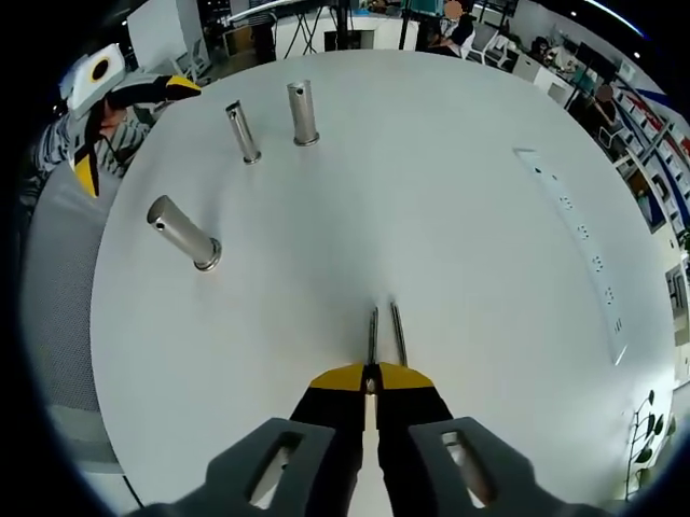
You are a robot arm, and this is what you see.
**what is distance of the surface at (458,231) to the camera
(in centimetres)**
About 16.4cm

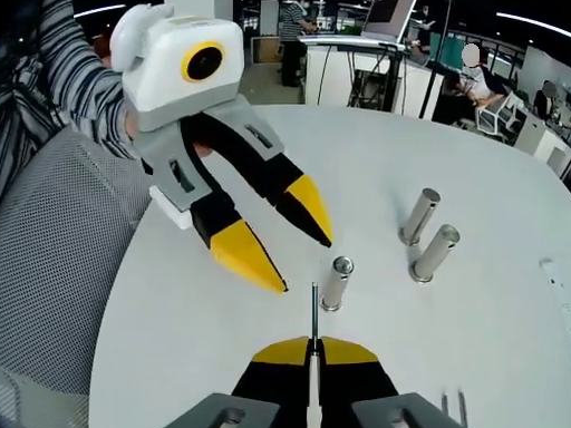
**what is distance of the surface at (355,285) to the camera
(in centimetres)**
About 19.7cm

